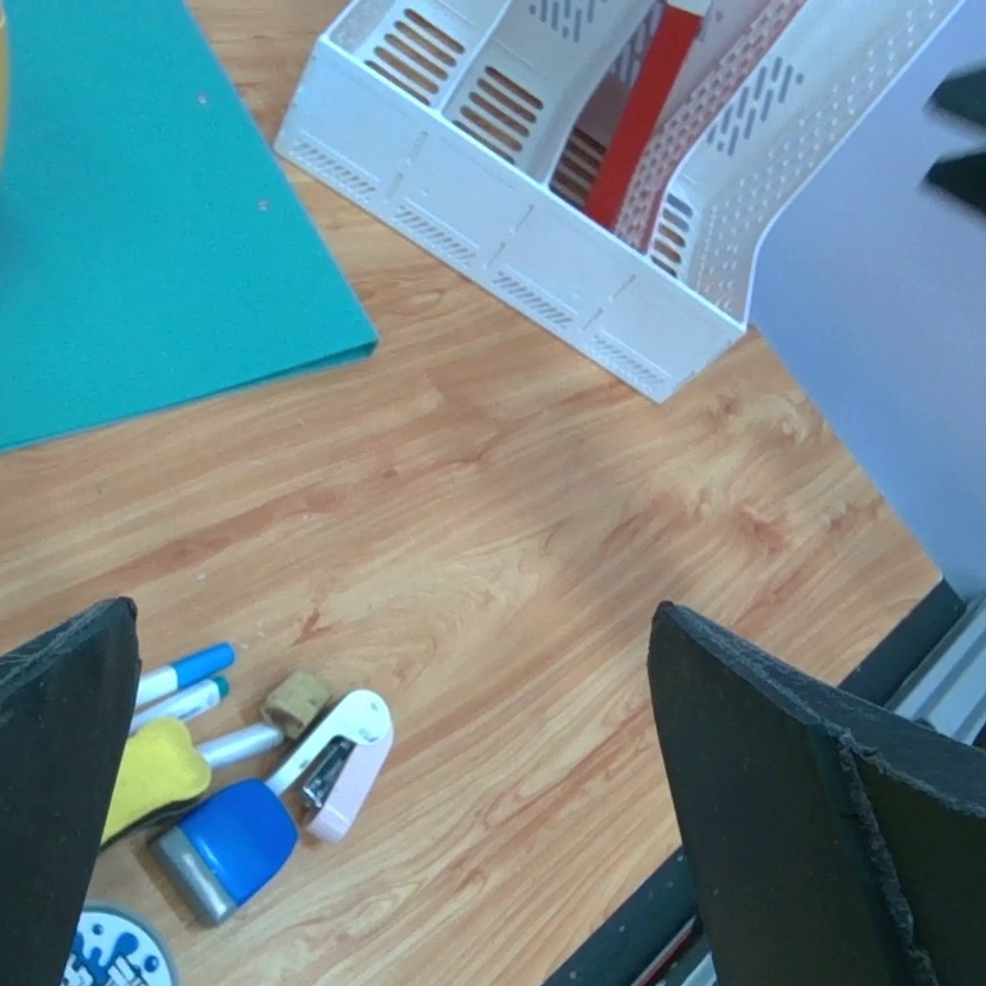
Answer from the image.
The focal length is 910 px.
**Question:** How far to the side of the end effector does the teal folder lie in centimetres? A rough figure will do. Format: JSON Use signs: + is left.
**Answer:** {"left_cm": 14}

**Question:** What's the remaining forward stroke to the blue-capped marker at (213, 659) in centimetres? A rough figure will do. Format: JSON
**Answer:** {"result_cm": 14}

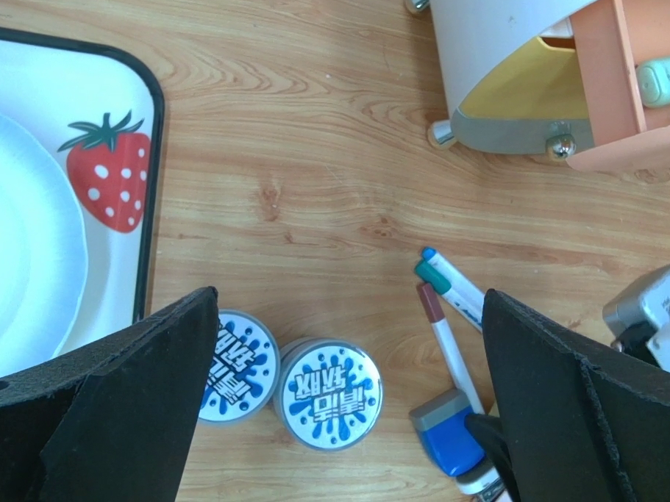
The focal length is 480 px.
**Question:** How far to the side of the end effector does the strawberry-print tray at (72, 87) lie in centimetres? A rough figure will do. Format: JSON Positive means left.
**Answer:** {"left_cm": 20}

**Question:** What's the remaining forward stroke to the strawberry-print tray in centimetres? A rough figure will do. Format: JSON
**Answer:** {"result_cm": 21}

